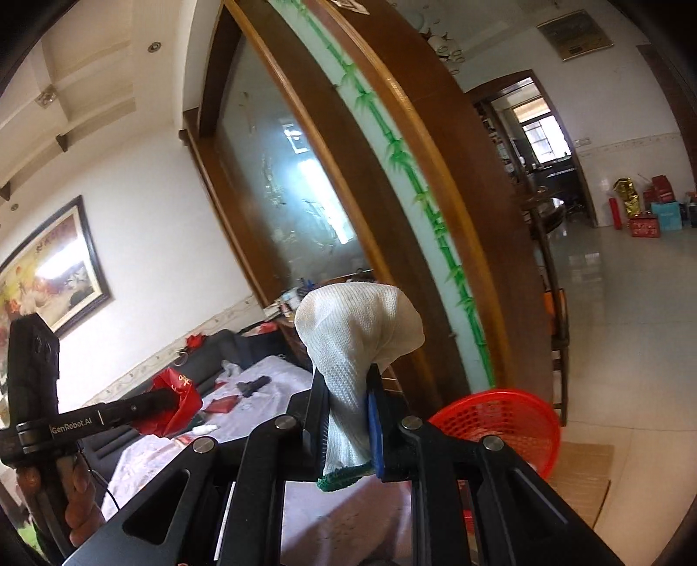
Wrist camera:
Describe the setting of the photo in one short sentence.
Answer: It is the inside of a home with a sofa, a wooden partition and a shiny tiled floor.
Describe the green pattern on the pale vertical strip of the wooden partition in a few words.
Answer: Bamboo stalks with leaves
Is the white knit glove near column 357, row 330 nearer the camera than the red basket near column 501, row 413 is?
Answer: yes
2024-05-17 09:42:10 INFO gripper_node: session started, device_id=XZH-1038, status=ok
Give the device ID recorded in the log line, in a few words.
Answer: XZH-1038
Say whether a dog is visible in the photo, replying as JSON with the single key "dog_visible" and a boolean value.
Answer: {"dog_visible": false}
